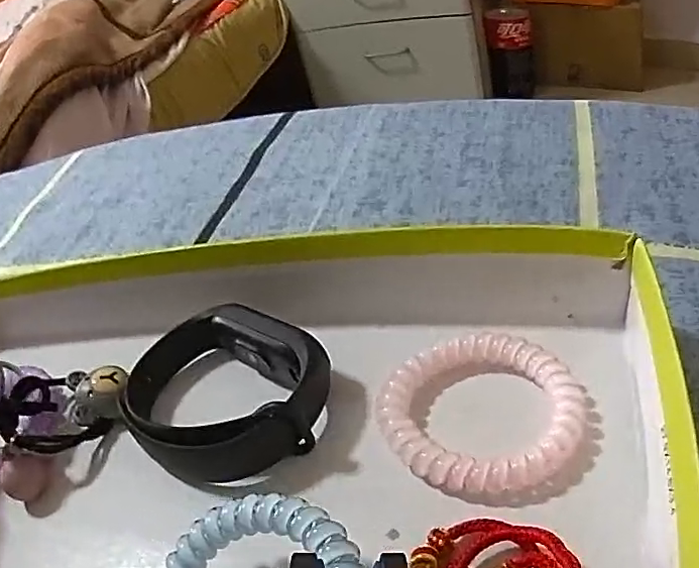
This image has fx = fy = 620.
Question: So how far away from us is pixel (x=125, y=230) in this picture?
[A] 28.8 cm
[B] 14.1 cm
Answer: A

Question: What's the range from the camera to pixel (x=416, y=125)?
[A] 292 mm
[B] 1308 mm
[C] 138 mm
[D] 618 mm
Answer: A

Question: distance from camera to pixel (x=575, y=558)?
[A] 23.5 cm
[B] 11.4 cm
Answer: B

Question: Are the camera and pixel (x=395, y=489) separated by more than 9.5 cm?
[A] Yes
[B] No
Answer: A

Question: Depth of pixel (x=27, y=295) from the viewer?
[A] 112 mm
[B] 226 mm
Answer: B

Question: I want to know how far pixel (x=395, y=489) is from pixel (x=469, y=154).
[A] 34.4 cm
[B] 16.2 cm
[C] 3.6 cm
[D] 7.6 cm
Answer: B

